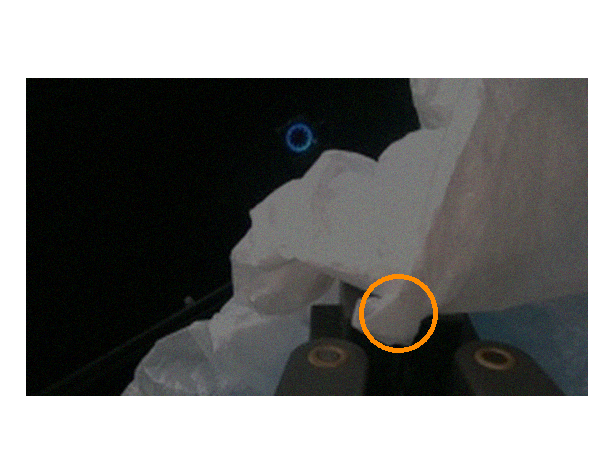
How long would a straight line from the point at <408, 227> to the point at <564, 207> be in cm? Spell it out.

Three centimetres

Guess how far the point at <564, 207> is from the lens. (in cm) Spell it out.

Nine centimetres

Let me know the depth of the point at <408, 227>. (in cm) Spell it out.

Nine centimetres

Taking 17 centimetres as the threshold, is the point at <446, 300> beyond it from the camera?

Nope

